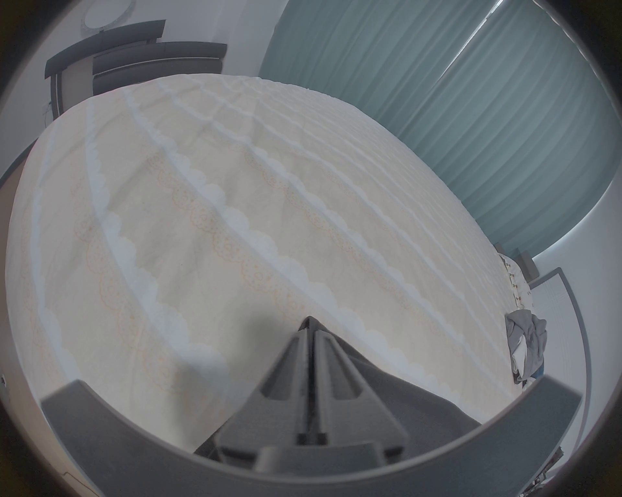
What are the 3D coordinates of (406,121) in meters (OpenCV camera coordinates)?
(0.714, -0.939, 0.942)

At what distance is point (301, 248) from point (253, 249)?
1.46 inches

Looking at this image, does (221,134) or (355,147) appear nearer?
(221,134)

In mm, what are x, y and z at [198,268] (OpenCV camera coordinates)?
(-68, 12, 93)

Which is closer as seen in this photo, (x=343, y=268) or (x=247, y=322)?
(x=247, y=322)

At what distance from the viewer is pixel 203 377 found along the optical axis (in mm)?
65

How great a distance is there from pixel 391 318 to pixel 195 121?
0.32 metres

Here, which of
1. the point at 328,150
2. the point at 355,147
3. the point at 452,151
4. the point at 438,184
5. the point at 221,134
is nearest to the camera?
the point at 221,134

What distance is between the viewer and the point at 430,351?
132 millimetres

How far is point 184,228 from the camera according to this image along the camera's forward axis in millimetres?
100

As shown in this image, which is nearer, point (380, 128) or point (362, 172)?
point (362, 172)

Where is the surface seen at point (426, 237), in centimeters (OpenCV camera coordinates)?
(19.6, -1.9, 24.7)

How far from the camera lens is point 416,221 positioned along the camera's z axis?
10.16 inches

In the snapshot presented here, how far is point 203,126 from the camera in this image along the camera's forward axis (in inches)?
6.37

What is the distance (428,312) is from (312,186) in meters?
0.19

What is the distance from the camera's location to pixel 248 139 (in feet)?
0.59

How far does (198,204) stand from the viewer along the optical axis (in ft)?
0.37

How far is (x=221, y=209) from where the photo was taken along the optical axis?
0.394 feet

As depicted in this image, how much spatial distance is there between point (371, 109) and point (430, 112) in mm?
449

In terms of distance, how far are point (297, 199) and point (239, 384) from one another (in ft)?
0.50

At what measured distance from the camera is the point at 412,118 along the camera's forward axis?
2.976 ft

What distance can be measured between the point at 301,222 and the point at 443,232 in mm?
345

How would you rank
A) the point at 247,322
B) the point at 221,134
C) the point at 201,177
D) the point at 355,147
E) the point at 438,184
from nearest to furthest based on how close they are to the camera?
the point at 247,322 < the point at 201,177 < the point at 221,134 < the point at 355,147 < the point at 438,184
